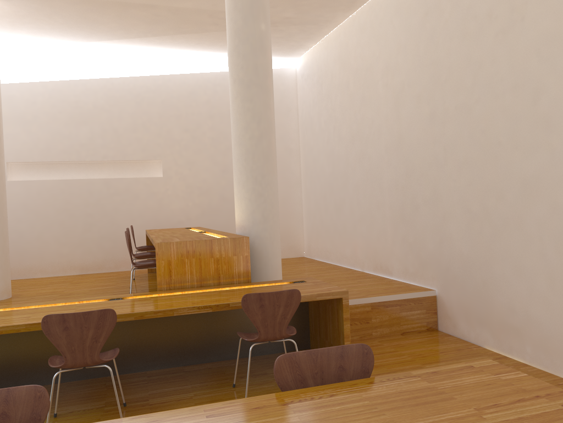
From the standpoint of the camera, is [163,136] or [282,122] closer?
[163,136]

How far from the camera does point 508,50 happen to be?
11.7 feet

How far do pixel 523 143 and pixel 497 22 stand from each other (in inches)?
37.6

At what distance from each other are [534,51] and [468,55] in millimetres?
697

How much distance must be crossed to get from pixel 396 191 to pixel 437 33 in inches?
63.5

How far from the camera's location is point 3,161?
5.27m

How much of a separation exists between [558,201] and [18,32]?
644 centimetres

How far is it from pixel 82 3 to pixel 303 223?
446 cm

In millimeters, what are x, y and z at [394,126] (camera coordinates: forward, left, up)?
(5162, -1196, 899)

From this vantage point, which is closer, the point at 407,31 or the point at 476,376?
the point at 476,376

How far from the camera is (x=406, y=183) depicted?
4.99m

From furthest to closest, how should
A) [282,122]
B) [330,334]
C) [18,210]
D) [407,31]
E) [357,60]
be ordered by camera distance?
1. [282,122]
2. [18,210]
3. [357,60]
4. [407,31]
5. [330,334]

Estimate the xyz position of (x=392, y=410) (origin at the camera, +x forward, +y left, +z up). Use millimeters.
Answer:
(1443, -330, -588)

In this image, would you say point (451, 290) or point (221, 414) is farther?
point (451, 290)

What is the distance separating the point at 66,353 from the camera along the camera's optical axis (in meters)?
2.70

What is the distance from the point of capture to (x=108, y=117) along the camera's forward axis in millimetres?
7195

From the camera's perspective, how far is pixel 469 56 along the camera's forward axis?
3.98m

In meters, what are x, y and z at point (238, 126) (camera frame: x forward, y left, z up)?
(4.56, 0.40, 0.79)

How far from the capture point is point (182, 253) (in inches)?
154

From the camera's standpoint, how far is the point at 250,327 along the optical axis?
13.2ft

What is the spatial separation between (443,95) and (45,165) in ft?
18.6

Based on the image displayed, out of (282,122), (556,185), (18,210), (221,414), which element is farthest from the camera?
(282,122)

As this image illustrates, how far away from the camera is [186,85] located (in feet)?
24.7
